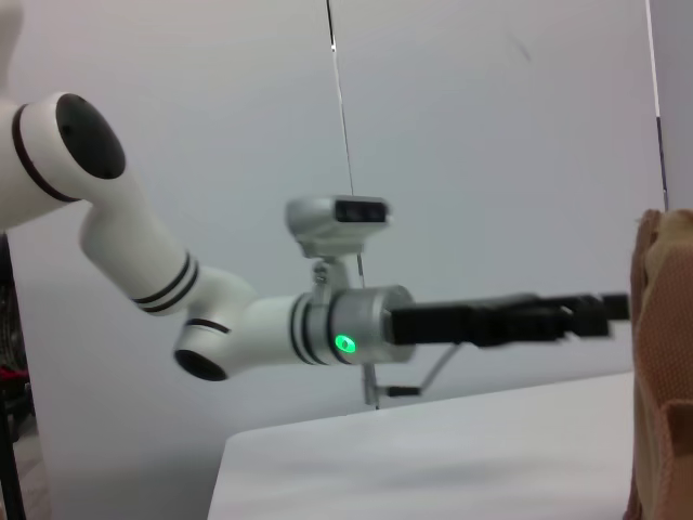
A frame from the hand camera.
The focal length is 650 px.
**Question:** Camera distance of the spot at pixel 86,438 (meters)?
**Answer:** 0.82m

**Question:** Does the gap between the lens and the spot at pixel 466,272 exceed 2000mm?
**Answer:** No

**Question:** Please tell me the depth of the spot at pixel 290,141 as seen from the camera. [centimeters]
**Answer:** 81cm

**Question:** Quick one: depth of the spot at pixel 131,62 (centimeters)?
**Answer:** 79cm

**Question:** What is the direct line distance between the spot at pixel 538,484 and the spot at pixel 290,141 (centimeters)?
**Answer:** 48cm

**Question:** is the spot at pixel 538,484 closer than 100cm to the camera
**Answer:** Yes

